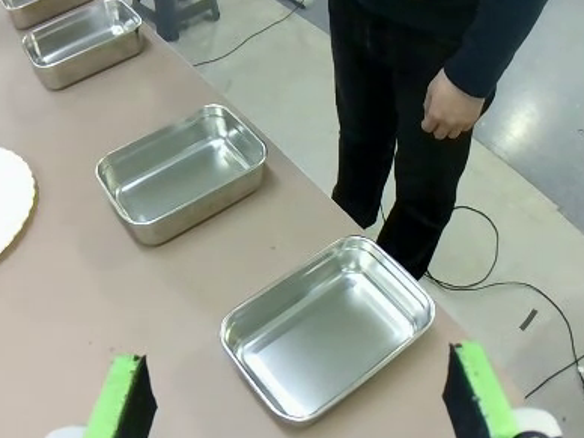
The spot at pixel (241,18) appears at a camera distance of 248.0 cm.
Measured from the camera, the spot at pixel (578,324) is 149.4 cm away.
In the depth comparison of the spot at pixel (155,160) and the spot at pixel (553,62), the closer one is the spot at pixel (155,160).
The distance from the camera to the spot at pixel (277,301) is 54.0 cm.
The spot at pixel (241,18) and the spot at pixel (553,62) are 151.0 cm apart.
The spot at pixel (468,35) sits 67.2 cm from the camera.
